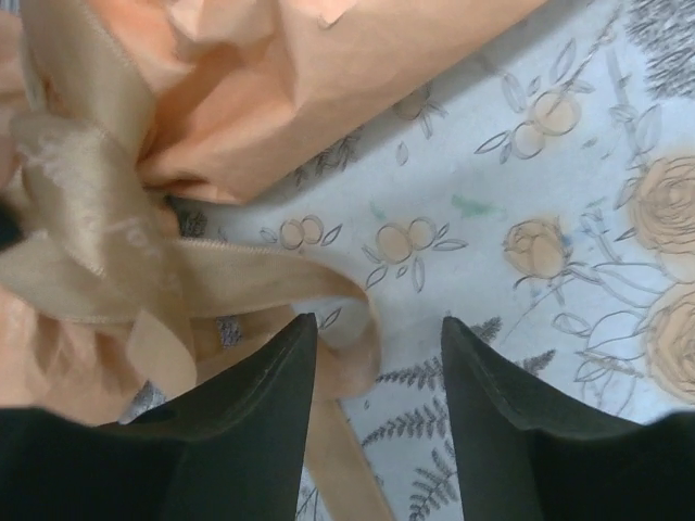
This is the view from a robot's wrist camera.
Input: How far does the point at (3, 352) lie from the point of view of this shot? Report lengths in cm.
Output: 14.4 cm
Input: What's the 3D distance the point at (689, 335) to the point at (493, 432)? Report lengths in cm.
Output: 8.5 cm
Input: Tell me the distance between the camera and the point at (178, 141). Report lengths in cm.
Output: 14.1 cm
